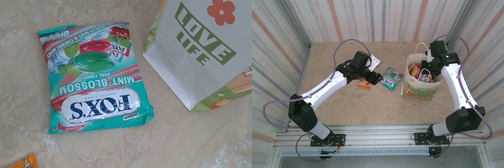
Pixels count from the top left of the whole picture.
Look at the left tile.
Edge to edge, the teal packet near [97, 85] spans 118 millimeters.
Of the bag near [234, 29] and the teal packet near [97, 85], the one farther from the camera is the teal packet.
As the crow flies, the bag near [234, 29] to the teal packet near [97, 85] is 158 millimeters.
